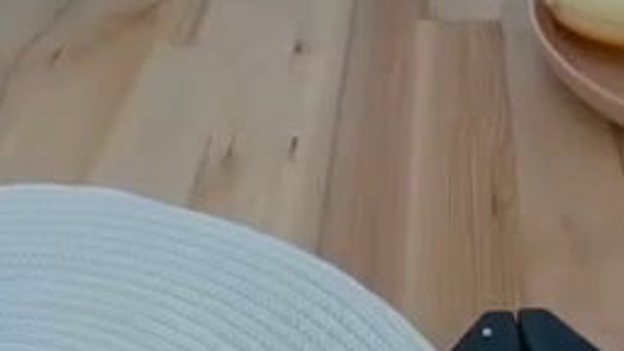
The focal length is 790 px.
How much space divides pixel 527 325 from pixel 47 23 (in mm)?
390

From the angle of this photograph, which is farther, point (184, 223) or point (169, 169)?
point (169, 169)

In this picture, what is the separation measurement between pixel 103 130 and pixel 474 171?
0.16 metres

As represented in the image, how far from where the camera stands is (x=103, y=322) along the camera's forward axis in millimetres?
276

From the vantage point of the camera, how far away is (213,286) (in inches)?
11.14

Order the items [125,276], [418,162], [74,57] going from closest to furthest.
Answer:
[125,276] < [418,162] < [74,57]

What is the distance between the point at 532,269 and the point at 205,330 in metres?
0.12

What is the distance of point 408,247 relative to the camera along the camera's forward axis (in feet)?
0.95

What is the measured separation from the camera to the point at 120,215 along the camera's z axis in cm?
31.6

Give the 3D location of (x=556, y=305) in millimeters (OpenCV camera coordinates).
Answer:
(84, 45, 261)

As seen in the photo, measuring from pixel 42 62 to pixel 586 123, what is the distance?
26.0 cm

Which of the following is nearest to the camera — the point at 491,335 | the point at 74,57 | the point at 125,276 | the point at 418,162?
the point at 491,335

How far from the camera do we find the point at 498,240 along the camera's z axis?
288mm

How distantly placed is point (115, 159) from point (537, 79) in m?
0.19

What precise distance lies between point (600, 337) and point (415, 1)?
23.4 centimetres

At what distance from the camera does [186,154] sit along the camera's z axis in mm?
344

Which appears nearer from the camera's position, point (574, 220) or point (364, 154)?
point (574, 220)

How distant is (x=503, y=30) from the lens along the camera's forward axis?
1.308 feet

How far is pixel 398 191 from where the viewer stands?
31.4 cm

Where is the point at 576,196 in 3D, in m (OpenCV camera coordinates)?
(0.105, 0.008, 0.302)

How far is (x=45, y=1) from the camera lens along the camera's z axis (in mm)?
457

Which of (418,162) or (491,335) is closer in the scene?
(491,335)

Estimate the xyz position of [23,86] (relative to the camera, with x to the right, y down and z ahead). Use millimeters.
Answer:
(-131, -40, 395)
